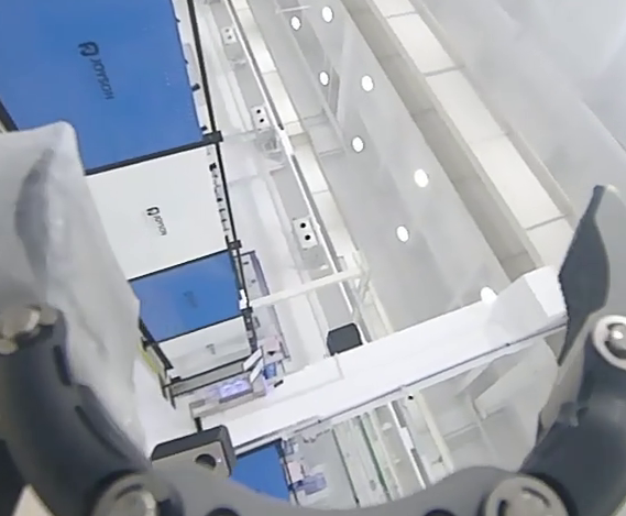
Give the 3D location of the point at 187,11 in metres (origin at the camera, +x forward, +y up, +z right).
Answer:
(2.420, 1.197, -0.616)

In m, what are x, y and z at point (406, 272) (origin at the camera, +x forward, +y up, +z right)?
(7.446, -0.189, 1.318)

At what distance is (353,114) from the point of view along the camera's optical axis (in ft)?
26.081

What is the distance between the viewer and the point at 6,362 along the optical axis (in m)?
0.078

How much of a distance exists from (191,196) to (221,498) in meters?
3.529

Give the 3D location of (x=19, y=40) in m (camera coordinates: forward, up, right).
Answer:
(2.263, 0.978, -1.342)

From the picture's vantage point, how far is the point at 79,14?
2245 mm

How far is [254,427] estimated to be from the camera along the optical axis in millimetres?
5950

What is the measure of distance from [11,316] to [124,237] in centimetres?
374.4

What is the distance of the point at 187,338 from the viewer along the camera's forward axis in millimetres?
5089

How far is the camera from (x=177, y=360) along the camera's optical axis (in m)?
5.400

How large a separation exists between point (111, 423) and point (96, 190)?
339.1 cm

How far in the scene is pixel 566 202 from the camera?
19.504ft

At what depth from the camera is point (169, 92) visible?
2779 mm

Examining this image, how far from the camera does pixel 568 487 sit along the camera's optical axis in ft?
0.233
